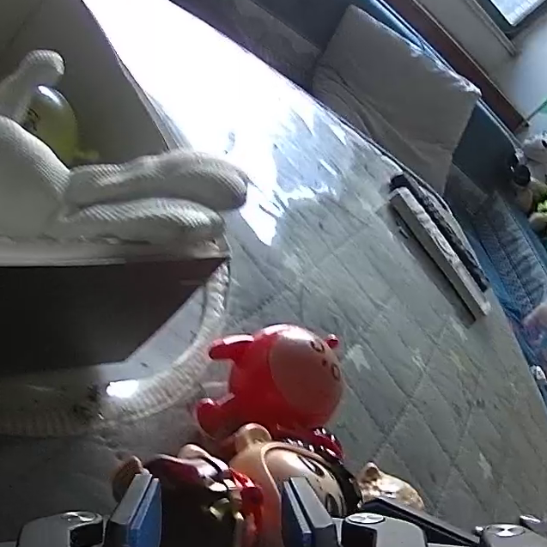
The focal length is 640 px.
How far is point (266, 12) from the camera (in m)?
1.807
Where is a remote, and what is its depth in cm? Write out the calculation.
Pixel: (410, 211)
Opposite edges: (394, 189), (487, 313)
Span in the image = √((487 − 394)² + (313 − 189)²) = 155 px
True span ≈ 16.2 cm
Depth = focal length × true span ÷ span in the image = 640 × 16.2 ÷ 155 = 66.9 cm
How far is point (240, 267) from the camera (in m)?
0.364
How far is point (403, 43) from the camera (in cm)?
185.9
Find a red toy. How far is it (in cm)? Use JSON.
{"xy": [286, 370], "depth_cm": 25.8}
